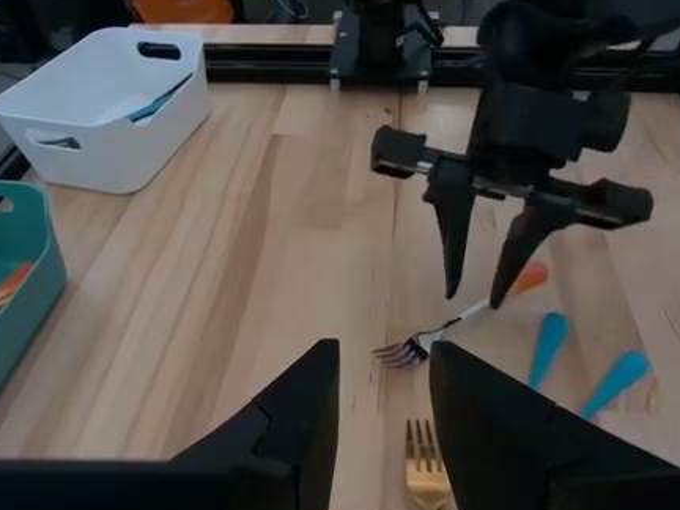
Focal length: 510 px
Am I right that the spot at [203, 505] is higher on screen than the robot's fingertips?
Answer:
no
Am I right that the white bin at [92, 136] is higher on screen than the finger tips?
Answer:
yes
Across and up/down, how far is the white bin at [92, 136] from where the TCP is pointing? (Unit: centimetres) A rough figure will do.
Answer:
left: 23, up: 2
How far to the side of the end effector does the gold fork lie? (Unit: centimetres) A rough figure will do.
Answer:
right: 4
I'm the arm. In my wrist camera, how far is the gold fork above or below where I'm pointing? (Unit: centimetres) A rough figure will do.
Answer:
down: 15
